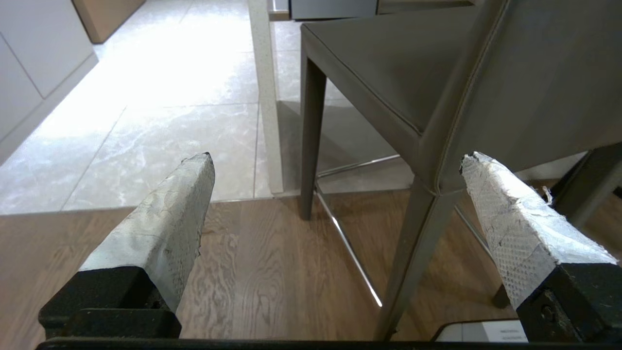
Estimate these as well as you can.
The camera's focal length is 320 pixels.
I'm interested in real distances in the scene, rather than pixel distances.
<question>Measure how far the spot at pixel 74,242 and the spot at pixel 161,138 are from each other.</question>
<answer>0.50 m</answer>
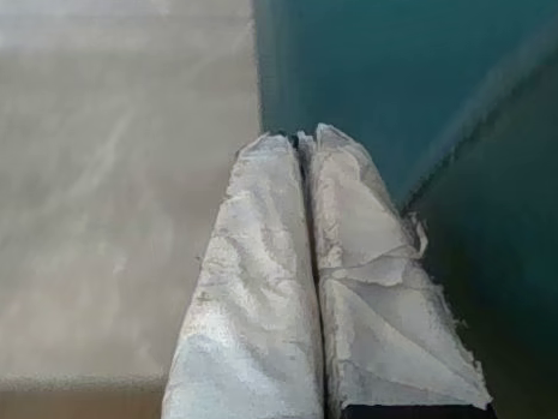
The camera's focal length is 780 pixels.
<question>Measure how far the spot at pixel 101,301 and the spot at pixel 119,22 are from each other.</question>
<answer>0.48 m</answer>
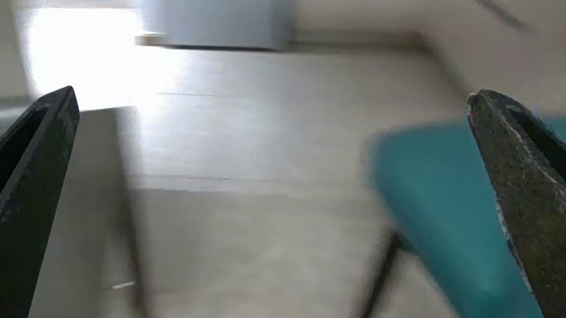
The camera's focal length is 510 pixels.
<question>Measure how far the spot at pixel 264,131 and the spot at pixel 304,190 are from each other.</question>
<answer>0.35 m</answer>
